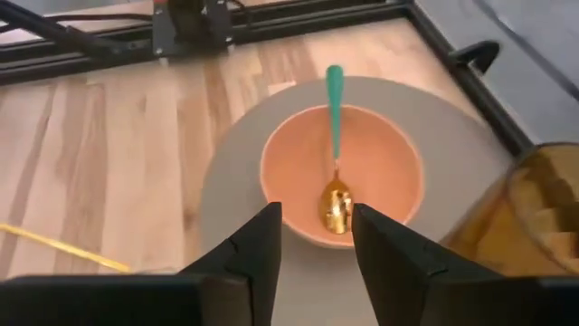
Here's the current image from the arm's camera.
Which way should the end effector shift to line up with the bowl at [345, 177], left or right?
A. left
B. right
Answer: B
Where along the depth axis is the bowl at [345, 177], counting from the camera?
A. 0.588 meters
B. 0.339 meters
Answer: B
